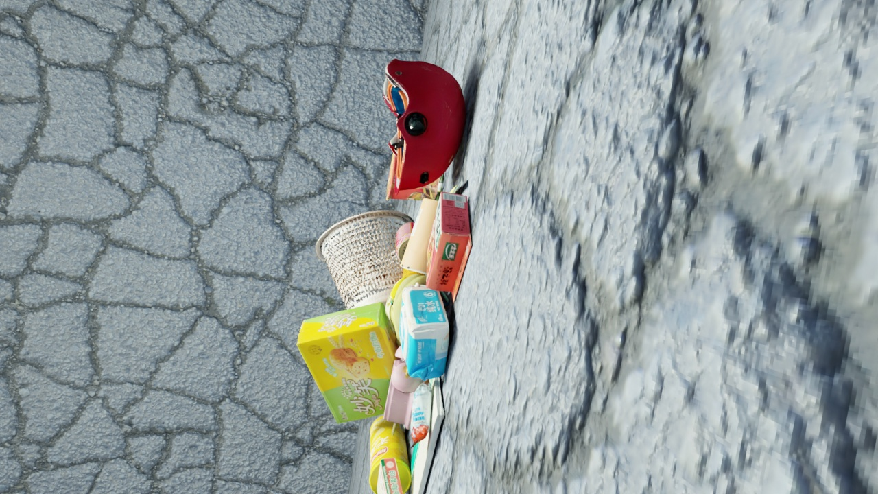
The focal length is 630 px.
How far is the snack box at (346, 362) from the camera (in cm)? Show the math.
Edges: (338, 311), (362, 419)
Real size ≈ 20.1 cm
Size in the image = √((362 − 338)² + (419 − 311)²) = 111 px
Distance = focal length × real size ÷ size in the image = 630 × 20.1 ÷ 111 = 114.1 cm
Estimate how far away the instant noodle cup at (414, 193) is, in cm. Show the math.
Edges: (388, 178), (442, 178)
Real size ≈ 12.1 cm
Size in the image = 442 − 388 = 54 px
Distance = focal length × real size ÷ size in the image = 630 × 12.1 ÷ 54 = 141.2 cm
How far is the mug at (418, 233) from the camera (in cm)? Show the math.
Edges: (425, 198), (413, 271)
Real size ≈ 12.5 cm
Size in the image = √((425 − 413)² + (271 − 198)²) = 74 px
Distance = focal length × real size ÷ size in the image = 630 × 12.5 ÷ 74 = 106.4 cm
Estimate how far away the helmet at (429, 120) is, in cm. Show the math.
Edges: (397, 59), (405, 198)
Real size ≈ 25.1 cm
Size in the image = √((405 − 397)² + (198 − 59)²) = 139 px
Distance = focal length × real size ÷ size in the image = 630 × 25.1 ÷ 139 = 113.8 cm
